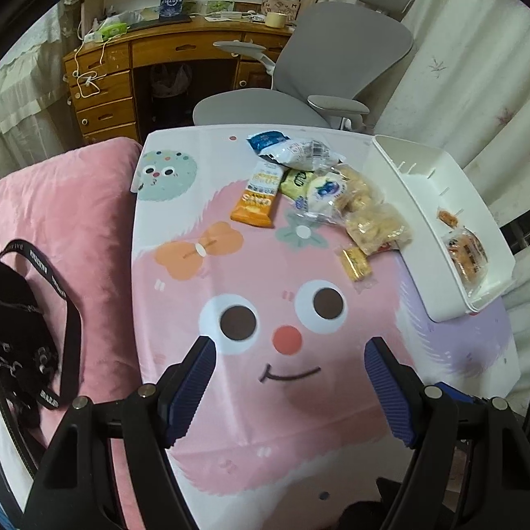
Is the orange bar's center x pixel coordinate greater than the small yellow packet at (355,263)'s? Return JSON.
Answer:
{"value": "no"}
Imagine wiping the image blank with a sideways stroke beginning at the left border. Does the small yellow packet at (355,263) vanish ahead of the centre point? Return JSON.
Answer:
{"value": "no"}
